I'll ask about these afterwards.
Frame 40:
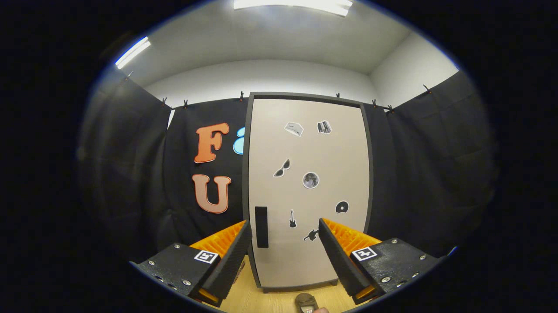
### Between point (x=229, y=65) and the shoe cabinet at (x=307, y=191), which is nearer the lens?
shoe cabinet at (x=307, y=191)

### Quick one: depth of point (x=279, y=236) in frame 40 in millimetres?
364

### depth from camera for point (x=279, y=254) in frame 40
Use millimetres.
357

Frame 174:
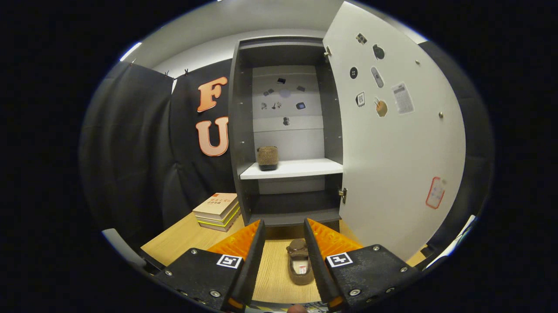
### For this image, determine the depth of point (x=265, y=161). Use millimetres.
441

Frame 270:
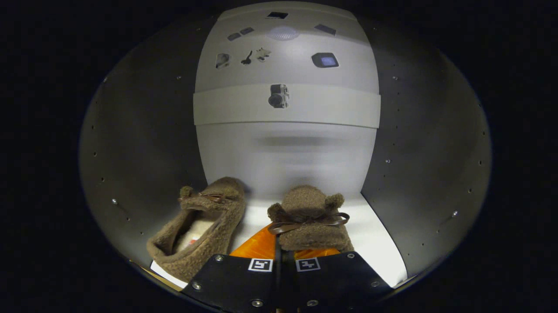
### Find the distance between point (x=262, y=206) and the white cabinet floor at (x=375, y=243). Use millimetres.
207

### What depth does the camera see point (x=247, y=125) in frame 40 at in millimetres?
400

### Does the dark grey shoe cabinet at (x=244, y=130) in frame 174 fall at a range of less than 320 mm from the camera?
No.

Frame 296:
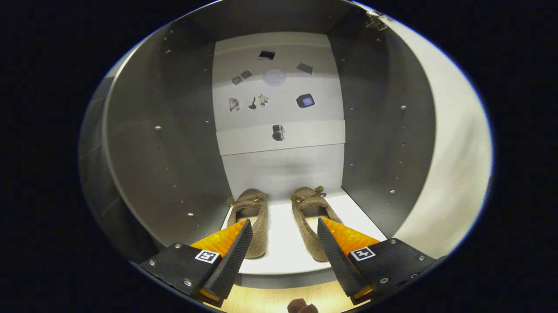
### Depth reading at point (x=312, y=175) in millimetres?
390

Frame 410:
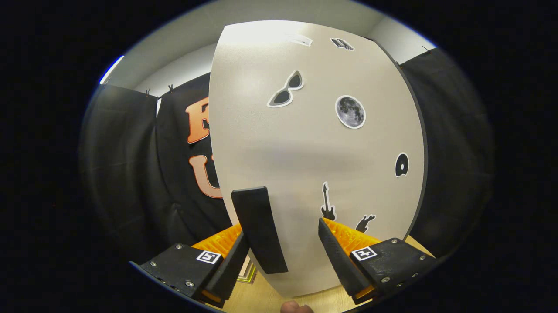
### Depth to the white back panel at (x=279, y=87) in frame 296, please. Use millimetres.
312

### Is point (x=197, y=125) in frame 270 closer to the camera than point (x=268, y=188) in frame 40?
Yes.

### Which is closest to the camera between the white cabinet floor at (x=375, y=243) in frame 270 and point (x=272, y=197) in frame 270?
white cabinet floor at (x=375, y=243) in frame 270

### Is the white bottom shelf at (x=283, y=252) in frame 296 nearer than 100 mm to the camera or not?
No.

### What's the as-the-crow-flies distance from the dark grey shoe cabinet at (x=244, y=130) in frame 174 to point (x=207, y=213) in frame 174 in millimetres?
417

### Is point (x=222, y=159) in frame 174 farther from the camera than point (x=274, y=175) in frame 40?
Yes.

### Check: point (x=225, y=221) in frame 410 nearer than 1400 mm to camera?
Yes.

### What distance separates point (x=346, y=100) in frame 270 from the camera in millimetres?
196

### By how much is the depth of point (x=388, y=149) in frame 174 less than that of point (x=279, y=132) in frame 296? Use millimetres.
134

